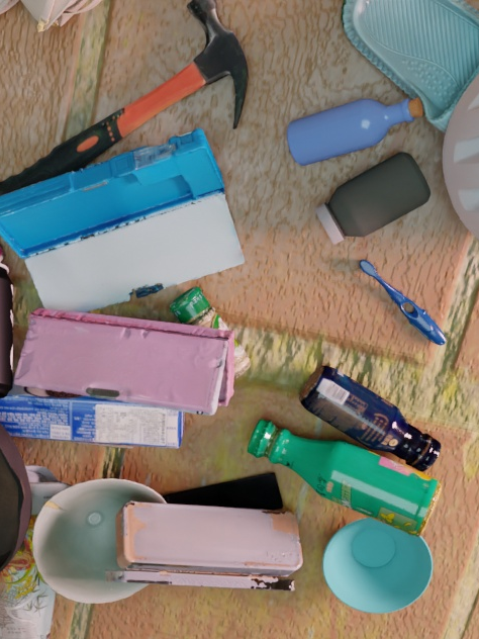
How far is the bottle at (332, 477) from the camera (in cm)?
103.2
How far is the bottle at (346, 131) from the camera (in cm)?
92.6
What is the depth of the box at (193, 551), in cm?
106.8
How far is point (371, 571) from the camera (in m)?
1.052
